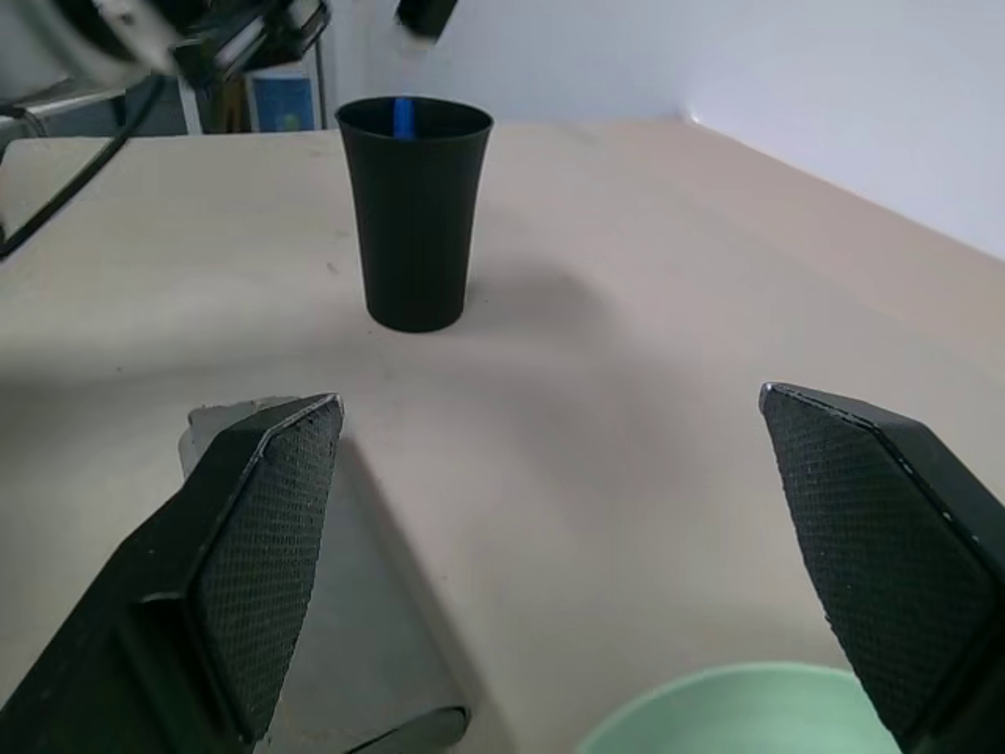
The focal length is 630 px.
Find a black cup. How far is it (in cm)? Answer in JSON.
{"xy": [415, 211], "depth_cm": 31.5}
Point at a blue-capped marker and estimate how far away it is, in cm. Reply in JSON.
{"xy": [405, 115], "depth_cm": 34.6}
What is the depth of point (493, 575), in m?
0.234
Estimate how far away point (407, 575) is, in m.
0.227
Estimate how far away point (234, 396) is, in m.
0.304
